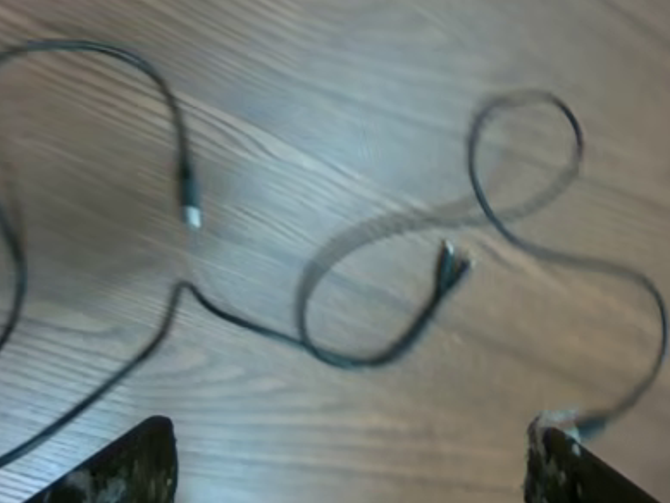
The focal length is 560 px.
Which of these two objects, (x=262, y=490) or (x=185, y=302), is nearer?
(x=185, y=302)

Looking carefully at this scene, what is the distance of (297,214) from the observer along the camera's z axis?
15.82 inches

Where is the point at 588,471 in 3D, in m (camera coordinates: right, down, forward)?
(0.034, 0.029, 0.072)

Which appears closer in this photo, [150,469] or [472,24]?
[150,469]

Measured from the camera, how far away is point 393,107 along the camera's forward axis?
1.326 ft

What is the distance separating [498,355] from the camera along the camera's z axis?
460 mm

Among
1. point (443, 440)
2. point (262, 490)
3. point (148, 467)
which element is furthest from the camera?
point (443, 440)

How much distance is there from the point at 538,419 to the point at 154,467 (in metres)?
0.459

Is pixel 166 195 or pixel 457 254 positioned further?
pixel 457 254

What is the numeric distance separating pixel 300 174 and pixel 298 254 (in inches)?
2.23

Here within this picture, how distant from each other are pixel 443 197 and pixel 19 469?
1.165 ft

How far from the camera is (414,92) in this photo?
1.331 ft

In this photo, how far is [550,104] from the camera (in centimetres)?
43.3

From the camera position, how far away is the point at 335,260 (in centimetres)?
41.4

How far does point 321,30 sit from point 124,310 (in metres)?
0.234

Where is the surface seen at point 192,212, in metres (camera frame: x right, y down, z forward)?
(-0.096, -0.026, 0.385)

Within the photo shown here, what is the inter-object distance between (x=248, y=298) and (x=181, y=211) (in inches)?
3.04

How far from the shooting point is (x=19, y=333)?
37.4 centimetres

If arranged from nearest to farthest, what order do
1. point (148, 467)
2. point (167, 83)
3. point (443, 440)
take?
point (148, 467) < point (167, 83) < point (443, 440)

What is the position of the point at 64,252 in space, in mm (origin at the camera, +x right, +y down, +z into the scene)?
(-176, 1, 371)

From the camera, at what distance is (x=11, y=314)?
0.371m

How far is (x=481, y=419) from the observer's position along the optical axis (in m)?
0.467

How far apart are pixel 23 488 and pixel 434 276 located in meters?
0.328
